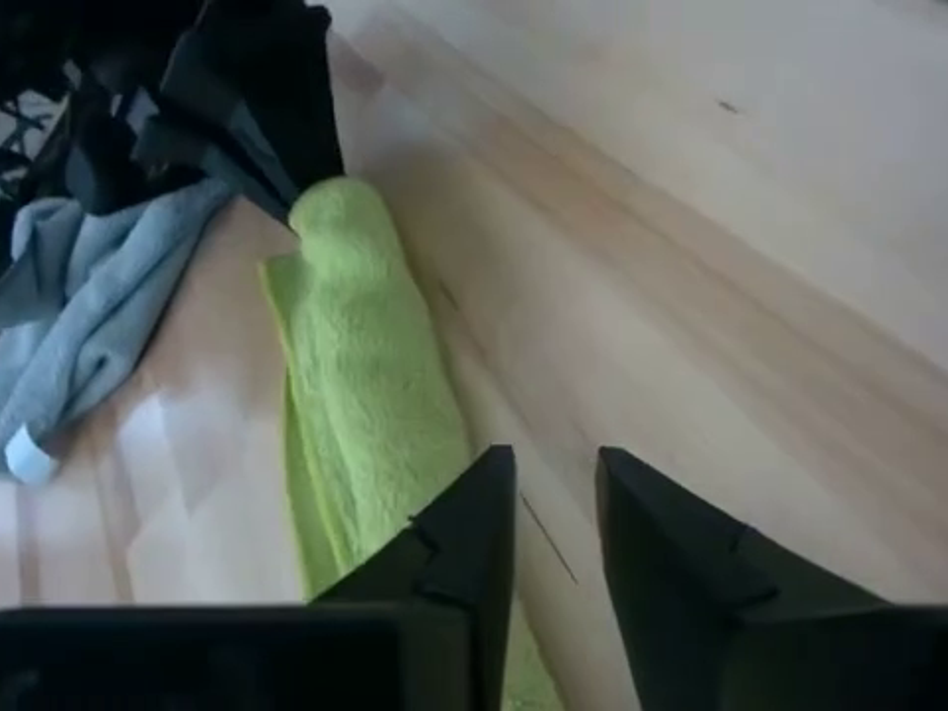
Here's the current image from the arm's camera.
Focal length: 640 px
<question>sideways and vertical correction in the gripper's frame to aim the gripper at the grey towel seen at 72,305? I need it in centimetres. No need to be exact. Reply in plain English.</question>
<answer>The sideways and vertical offset from the gripper's axis to the grey towel seen at 72,305 is 22 cm to the left and 3 cm down.</answer>
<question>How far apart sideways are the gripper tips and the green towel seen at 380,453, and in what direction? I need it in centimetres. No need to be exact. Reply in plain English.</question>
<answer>The side offset from the fingertips to the green towel seen at 380,453 works out to 4 cm to the left.</answer>
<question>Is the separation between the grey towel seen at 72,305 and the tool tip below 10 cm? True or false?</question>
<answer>false</answer>
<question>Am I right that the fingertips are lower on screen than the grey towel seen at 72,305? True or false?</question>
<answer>True.</answer>
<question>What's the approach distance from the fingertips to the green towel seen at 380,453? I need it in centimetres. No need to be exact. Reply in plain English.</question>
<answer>Projected onto the approach axis, the distance from the fingertips to the green towel seen at 380,453 comes to 6 cm.</answer>
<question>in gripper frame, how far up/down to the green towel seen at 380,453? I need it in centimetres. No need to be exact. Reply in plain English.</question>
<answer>The TCP, moving up or down in the gripper frame to center on the green towel seen at 380,453, needs to go 3 cm down.</answer>
